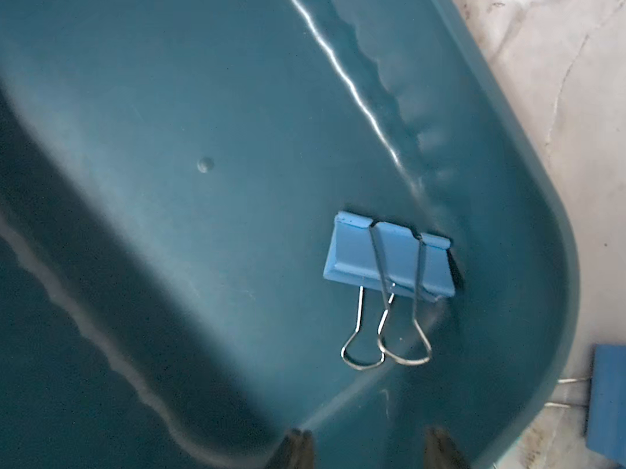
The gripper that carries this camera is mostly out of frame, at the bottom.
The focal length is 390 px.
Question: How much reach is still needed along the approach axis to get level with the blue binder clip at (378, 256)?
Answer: 7.2 cm or so.

